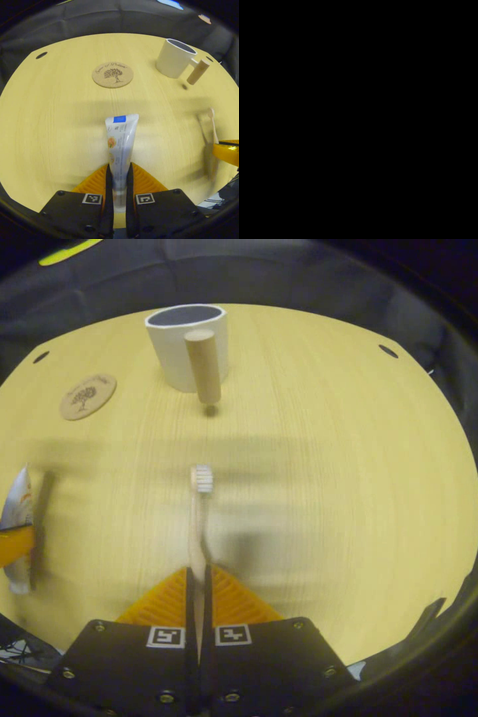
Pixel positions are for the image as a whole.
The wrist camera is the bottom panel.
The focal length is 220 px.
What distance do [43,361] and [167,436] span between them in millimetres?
474

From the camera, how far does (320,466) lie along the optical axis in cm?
20.0

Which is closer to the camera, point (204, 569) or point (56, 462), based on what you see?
point (204, 569)

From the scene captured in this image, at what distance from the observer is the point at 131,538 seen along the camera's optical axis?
163 millimetres

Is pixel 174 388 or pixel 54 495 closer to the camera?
pixel 54 495

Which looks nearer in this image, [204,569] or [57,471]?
[204,569]

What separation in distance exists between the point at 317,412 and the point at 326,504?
11.9 cm

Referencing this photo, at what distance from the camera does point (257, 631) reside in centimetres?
6.7

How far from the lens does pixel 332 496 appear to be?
7.45 inches

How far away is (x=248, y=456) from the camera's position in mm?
198

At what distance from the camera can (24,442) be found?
18.9 centimetres

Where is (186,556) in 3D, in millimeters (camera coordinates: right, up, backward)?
(-41, -73, -161)

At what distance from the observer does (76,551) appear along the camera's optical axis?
5.96 inches

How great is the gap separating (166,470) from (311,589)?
181 mm

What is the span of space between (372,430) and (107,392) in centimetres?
34.3

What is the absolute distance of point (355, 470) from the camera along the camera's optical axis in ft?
0.662

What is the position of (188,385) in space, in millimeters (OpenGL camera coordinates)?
(-52, 117, -212)
